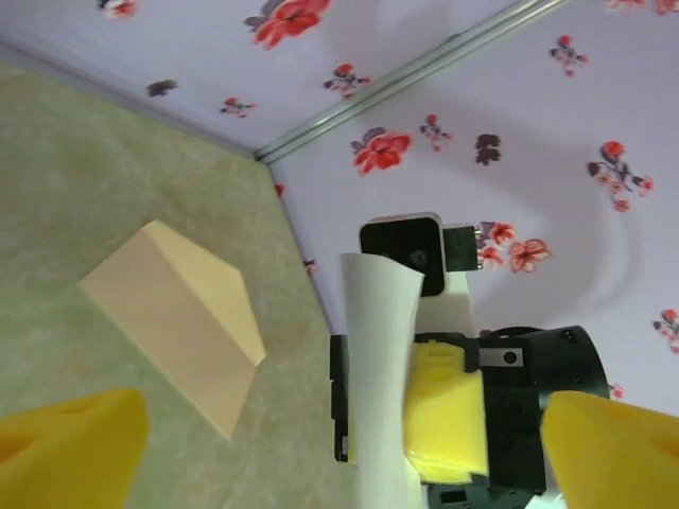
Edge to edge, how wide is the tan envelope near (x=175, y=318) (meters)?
0.221 meters
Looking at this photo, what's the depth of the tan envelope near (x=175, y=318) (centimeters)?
44.2 centimeters
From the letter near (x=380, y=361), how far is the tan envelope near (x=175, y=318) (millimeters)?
369 millimeters
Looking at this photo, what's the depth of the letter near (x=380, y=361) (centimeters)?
12.6 centimeters
